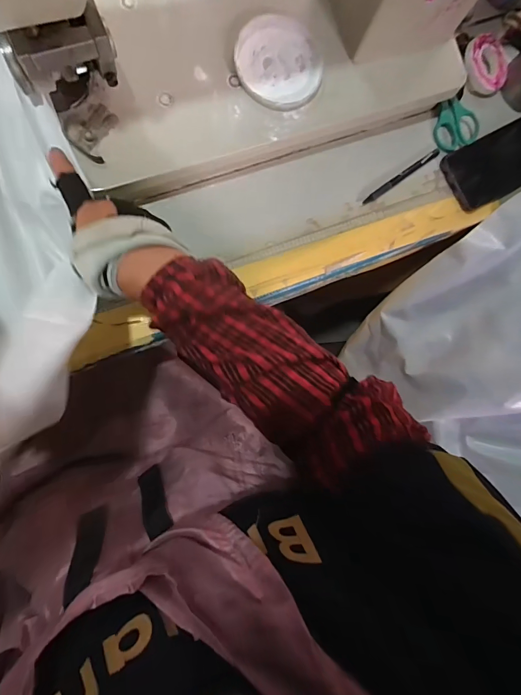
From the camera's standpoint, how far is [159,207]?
16.77 inches

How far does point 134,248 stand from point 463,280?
0.47 m

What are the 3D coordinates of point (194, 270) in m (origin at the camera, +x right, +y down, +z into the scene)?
(-0.052, -0.061, 0.296)

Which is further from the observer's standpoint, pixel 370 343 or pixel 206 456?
pixel 370 343

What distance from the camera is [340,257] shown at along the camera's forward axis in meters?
0.46

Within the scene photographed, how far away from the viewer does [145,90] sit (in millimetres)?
375

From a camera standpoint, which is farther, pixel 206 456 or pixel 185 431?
pixel 185 431

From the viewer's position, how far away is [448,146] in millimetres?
486

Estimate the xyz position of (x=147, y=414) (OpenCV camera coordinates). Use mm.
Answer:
(-157, 94, 526)

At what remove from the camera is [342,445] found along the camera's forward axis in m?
0.28

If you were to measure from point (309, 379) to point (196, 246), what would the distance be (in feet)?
0.72

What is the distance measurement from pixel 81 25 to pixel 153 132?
95mm

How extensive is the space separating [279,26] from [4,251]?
362mm

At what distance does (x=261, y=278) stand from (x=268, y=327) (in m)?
0.16

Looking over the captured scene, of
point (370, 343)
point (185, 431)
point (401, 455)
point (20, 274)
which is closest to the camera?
point (401, 455)

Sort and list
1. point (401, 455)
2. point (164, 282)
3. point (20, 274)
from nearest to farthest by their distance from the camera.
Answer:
point (401, 455) < point (164, 282) < point (20, 274)

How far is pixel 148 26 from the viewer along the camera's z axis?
14.85 inches

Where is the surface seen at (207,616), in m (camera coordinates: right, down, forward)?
(-0.030, 0.150, 0.211)

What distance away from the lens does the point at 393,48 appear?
15.91 inches

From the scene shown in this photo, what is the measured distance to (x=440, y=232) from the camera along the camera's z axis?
18.93 inches

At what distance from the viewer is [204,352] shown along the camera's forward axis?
30.4 cm

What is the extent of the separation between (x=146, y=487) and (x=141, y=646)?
8.13 inches

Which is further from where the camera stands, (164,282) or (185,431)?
(185,431)
